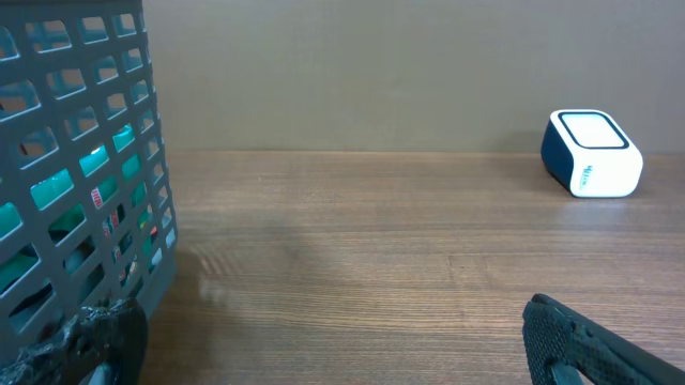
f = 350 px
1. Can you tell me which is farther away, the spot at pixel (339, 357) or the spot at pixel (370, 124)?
My answer is the spot at pixel (370, 124).
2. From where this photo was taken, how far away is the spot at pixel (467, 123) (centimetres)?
59 cm, roughly.
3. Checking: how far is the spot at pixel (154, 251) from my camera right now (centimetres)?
The depth is 30 cm.
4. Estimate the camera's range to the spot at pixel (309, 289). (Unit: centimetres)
Somewhere near 34 cm.
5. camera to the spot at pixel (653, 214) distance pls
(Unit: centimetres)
The camera is 43 cm from the spot at pixel (653, 214).
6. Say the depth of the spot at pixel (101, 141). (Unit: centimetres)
It's roughly 22 cm from the lens.
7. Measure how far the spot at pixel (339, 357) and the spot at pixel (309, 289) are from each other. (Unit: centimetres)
Straight line: 8 cm.
